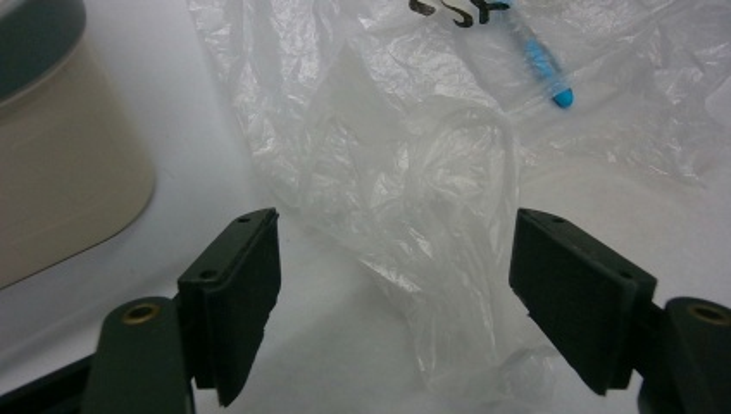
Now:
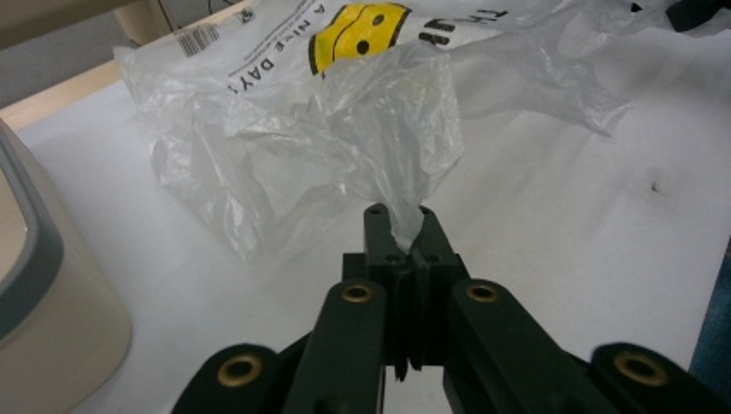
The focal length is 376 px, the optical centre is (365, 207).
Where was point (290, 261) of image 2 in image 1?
[357, 141]
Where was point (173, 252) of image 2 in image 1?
[213, 104]
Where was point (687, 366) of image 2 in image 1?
out of view
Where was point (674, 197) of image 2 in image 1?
out of view
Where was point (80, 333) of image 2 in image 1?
[97, 153]
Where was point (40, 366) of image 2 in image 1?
[43, 176]
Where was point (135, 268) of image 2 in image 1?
[165, 112]
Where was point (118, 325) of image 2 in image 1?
[142, 165]
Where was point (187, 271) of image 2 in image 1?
[228, 128]
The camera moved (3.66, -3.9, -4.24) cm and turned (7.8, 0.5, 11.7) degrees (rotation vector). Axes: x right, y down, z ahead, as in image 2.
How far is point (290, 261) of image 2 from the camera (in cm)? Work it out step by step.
Match in image 1: (357, 141)
Lens distortion: small
With the camera's turn undone = (357, 141) rotated by (-7.8, -0.5, -11.7) degrees = (346, 196)
Shift in y = 196 - 261 = -65 px
Pixels from centre = 196 - 207 = -11 px
Depth = (focal length * move down - pixels from centre * move ahead) / shift = (376 * (-3.9) - (-11) * (-4.24)) / (-65) = (-1466.4 - 46.64) / (-65) = -1513.04 / (-65) = 23.3 cm
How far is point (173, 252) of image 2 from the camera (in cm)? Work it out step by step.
Match in image 1: (213, 104)
Lens distortion: small
With the camera's turn undone = (213, 104) rotated by (-7.8, -0.5, -11.7) degrees = (200, 189)
Shift in y = 189 - 252 = -63 px
Pixels from centre = 189 - 207 = -18 px
Depth = (focal length * move down - pixels from centre * move ahead) / shift = (376 * (-3.9) - (-18) * (-4.24)) / (-63) = (-1466.4 - 76.32) / (-63) = -1542.72 / (-63) = 24.5 cm
